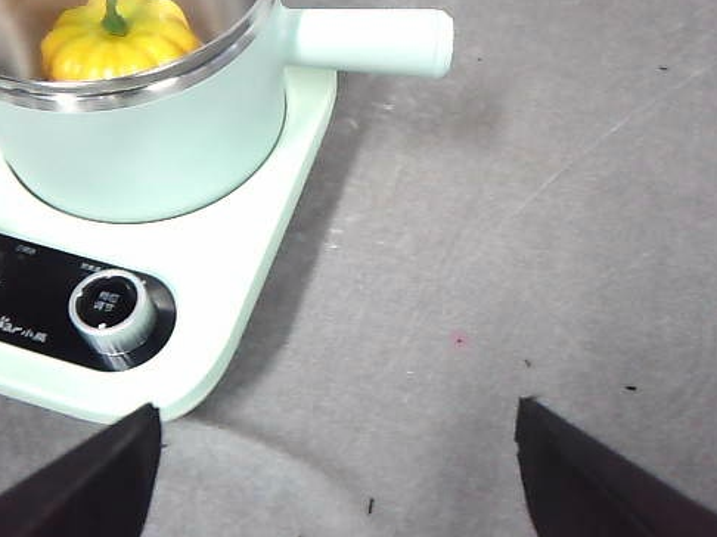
Q1. How far should you strafe to line up with the small yellow-orange ribbed toy pumpkin at (115, 37)? Measure in cm. Answer in JSON. Positive means right.
A1. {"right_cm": -10.8}

Q2. Compute the distance along the gripper's forward axis from the finger tips to the small yellow-orange ribbed toy pumpkin at (115, 37). Measure in cm. Answer in JSON.
A2. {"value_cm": 23.9}

